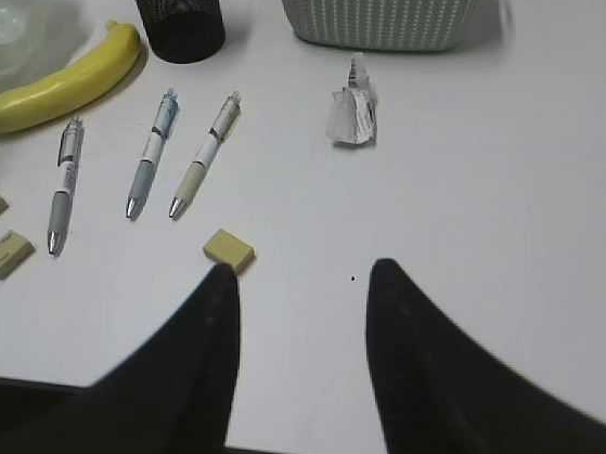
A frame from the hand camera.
> Of the two, the eraser located at (229, 250) and the pen holder located at (172, 2), which is closest to the camera?
a: the pen holder b: the eraser
b
> Now determine: the spot at pixel (316, 75) or the spot at pixel (369, 231), which is farther from the camera?
a: the spot at pixel (316, 75) b: the spot at pixel (369, 231)
a
> Is the spot at pixel (126, 399) farther from the camera than the spot at pixel (385, 130), or is it the other way around?
a: the spot at pixel (126, 399) b: the spot at pixel (385, 130)
b
> Is the separation between the spot at pixel (439, 102) and the camera under 200 mm?
a: Yes b: No
b
> What's the depth of the spot at pixel (76, 298) in this frame?
a: 205 mm b: 380 mm
b
> Estimate the distance between the camera and the spot at pixel (368, 99).
a: 319 mm b: 479 mm
b
